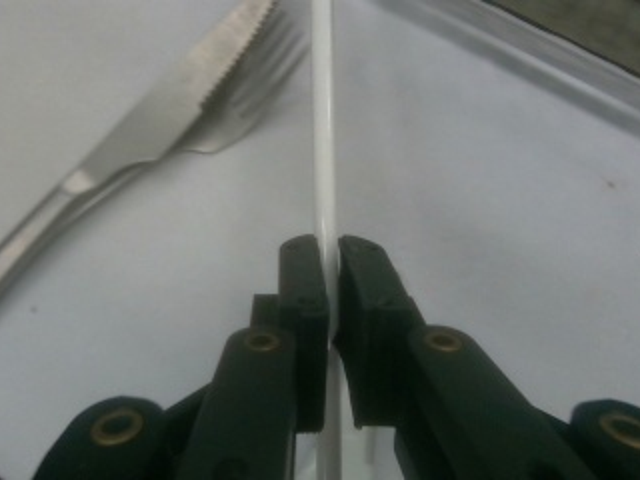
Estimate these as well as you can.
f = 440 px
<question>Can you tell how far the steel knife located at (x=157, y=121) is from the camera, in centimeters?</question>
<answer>It's 16.3 cm away.</answer>
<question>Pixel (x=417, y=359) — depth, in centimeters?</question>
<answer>6.6 cm or so.</answer>
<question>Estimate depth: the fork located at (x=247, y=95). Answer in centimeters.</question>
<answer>It's roughly 17.8 cm from the lens.</answer>
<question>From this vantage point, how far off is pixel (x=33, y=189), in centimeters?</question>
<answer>17.2 cm.</answer>
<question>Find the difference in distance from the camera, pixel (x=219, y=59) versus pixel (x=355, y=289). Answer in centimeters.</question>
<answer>Estimated 8.5 cm.</answer>
